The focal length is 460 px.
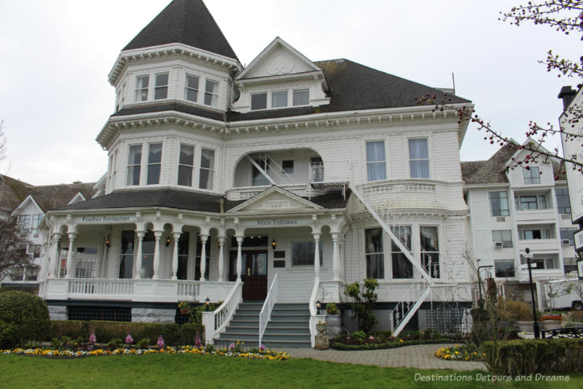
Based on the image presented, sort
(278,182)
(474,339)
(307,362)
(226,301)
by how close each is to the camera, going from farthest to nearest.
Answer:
(278,182) → (226,301) → (474,339) → (307,362)

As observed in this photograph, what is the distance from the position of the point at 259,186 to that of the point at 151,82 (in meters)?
7.55

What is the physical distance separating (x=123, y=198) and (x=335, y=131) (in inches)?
401

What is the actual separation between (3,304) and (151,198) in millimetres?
7160

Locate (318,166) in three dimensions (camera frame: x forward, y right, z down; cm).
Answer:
(2162, 125, -130)

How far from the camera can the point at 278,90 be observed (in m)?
23.8

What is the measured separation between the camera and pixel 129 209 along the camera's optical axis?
18734 millimetres

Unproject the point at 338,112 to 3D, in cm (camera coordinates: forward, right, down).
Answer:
(2141, 219, -380)

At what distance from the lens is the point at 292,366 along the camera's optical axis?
36.7ft

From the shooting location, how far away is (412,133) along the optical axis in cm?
2103

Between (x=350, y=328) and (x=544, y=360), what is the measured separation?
31.6 feet

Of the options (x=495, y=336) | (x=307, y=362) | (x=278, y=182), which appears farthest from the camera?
(x=278, y=182)

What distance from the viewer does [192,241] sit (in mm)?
21156

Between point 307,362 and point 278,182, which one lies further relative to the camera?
point 278,182

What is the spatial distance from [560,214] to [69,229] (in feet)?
147

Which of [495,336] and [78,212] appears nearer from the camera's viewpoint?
[495,336]

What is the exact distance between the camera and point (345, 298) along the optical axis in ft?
62.7

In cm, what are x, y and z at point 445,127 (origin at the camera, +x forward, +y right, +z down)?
(2077, 696, -303)

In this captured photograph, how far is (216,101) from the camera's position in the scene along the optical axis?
77.9ft

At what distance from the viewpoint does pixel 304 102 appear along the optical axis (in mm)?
23453

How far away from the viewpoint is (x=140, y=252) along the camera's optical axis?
61.9ft

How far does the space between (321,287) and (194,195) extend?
7.50 meters

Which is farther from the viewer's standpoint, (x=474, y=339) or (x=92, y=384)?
(x=474, y=339)
